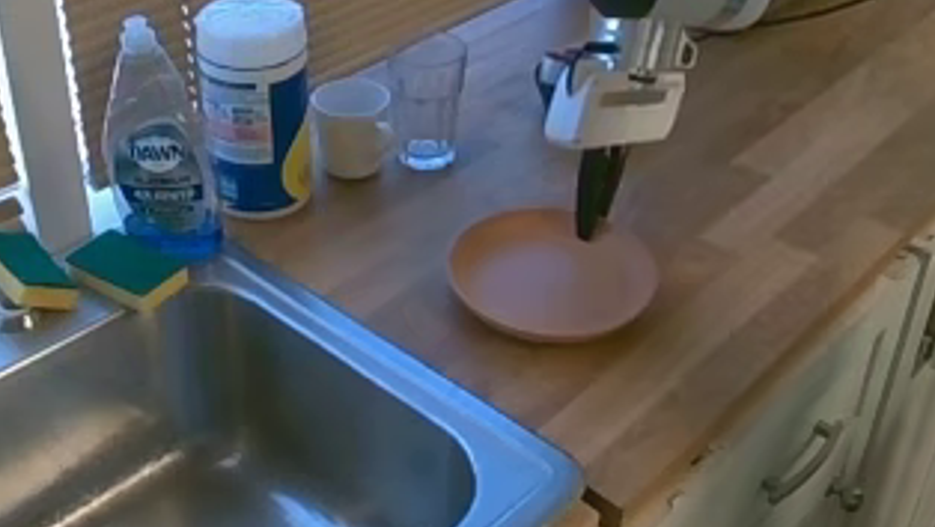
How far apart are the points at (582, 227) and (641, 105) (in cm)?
13.1
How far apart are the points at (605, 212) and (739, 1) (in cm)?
26.2
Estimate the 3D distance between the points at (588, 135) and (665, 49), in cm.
10.9
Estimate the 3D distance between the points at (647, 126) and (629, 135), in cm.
3.4
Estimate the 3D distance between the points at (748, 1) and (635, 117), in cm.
17.9
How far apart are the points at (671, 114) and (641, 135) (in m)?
0.056
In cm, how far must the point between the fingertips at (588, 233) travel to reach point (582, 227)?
1.5
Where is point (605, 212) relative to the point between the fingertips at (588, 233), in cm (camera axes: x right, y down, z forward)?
1.6, -2.1, -0.7
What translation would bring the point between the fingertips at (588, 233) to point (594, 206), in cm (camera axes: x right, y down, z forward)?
0.0, -2.8, -2.6
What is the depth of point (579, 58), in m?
1.062
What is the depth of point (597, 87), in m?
1.068
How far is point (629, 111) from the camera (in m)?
1.129
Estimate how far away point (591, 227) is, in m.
1.154
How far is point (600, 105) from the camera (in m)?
1.083
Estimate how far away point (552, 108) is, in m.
1.075
